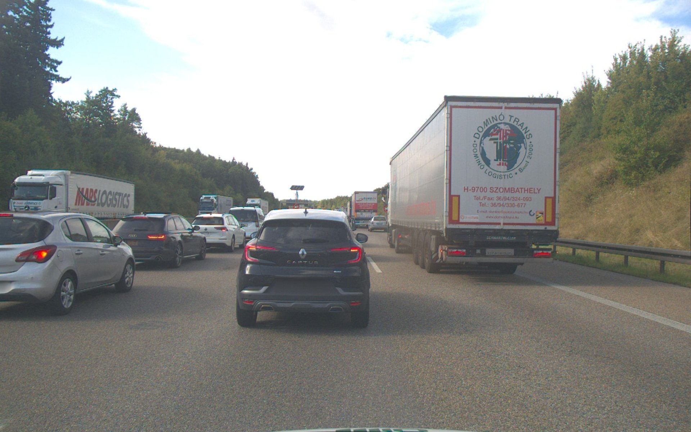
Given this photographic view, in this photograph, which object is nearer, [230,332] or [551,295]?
[230,332]

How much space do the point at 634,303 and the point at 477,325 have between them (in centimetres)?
395

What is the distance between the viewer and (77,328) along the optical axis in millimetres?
7834

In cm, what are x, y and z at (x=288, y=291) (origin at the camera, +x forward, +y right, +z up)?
(722, -78, -93)

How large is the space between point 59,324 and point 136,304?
1753mm

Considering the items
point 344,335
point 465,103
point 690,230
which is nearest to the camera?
point 344,335

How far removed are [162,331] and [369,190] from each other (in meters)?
57.3

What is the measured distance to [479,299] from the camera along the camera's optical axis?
1070 cm

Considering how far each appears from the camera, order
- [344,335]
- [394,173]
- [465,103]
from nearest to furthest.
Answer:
[344,335], [465,103], [394,173]

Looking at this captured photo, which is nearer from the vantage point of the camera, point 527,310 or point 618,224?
point 527,310

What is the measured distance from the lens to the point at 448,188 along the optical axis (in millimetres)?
12696

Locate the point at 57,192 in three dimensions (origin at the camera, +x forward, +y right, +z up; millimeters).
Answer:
(40849, -20652, 1369)

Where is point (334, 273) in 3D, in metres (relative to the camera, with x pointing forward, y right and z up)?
(7.31, -0.21, -0.72)

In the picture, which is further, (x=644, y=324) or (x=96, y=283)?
(x=96, y=283)

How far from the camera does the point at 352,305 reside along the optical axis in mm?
7191

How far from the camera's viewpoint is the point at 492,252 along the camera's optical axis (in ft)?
42.4

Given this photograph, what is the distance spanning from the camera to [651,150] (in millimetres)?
30947

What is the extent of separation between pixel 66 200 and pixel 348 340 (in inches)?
1508

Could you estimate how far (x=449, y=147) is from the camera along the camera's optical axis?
41.6 ft

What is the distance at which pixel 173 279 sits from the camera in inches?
522

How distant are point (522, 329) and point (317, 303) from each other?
2.89 m

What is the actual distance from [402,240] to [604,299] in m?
12.8

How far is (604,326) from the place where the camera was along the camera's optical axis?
817 centimetres
